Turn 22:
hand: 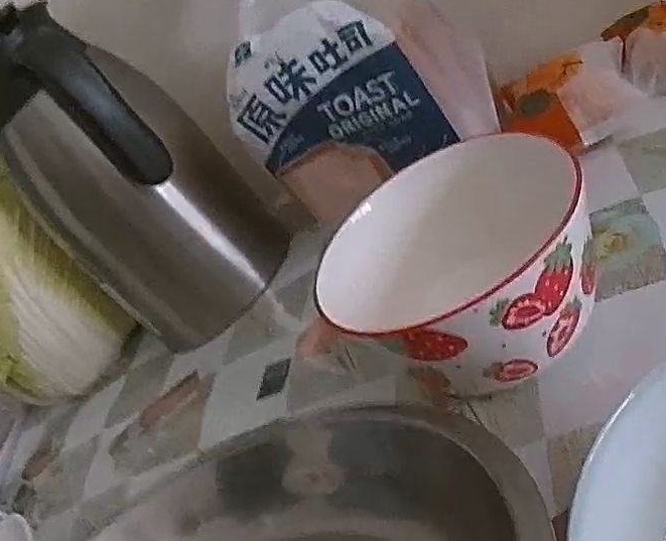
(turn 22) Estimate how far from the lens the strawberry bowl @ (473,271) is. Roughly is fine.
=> 11in
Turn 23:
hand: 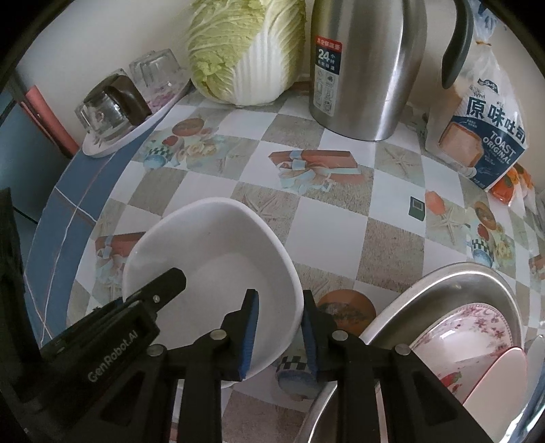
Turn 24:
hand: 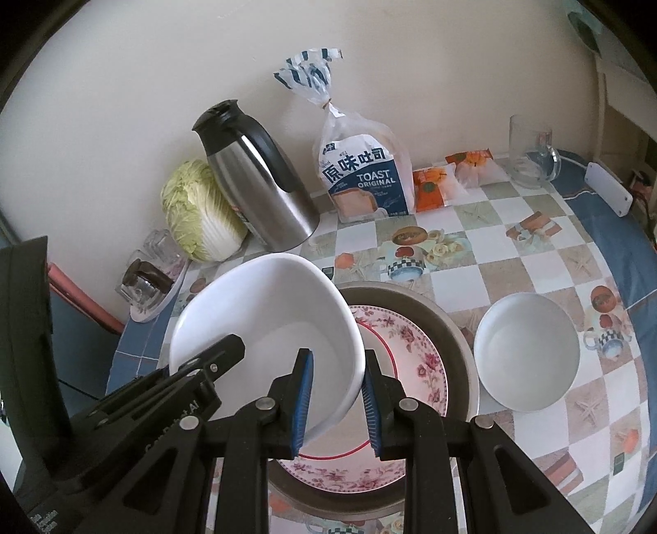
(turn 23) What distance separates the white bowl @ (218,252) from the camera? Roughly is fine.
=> 6in
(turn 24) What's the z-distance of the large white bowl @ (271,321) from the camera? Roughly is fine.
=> 7in
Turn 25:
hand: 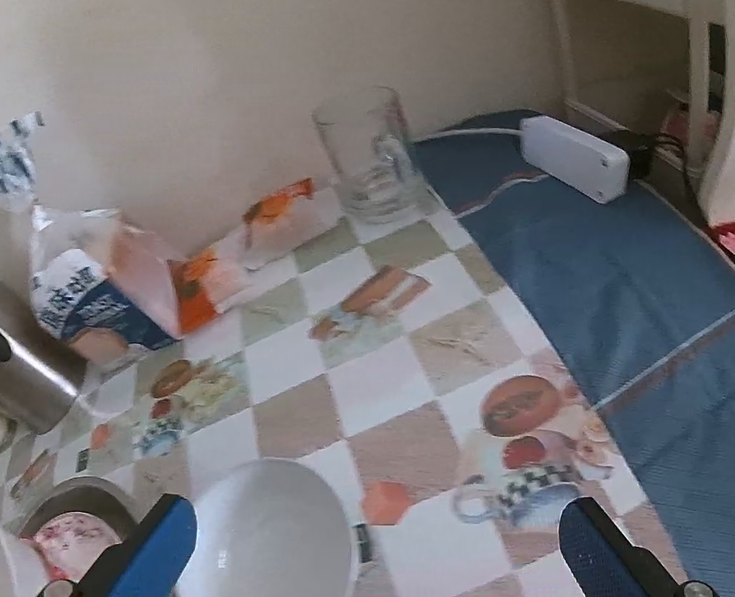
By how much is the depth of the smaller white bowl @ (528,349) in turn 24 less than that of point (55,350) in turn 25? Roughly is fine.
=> 9in
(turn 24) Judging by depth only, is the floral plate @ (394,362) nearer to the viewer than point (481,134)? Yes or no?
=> Yes
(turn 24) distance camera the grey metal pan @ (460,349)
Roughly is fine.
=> 7in
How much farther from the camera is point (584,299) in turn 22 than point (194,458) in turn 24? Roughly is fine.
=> 6in
